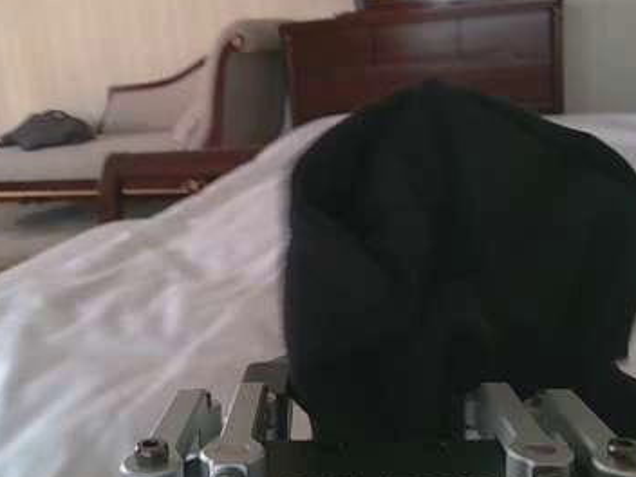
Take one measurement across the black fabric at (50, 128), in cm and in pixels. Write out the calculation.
Physical size ≈ 42.2 cm
Edge pixels: (5, 134), (85, 124)
Size in the image = √((85 - 5)² + (134 - 124)²) = 81 px
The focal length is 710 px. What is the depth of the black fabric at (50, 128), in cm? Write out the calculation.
Distance from the camera = focal length × physical size / size in the image = 710 × 42.2 / 81 = 369.9 cm
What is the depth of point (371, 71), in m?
2.99
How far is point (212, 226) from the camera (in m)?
0.84
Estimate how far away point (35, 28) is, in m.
3.94
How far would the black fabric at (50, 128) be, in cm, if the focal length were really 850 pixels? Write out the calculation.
Distance from the camera = focal length × physical size / size in the image = 850 × 42.2 / 81 = 442.8 cm
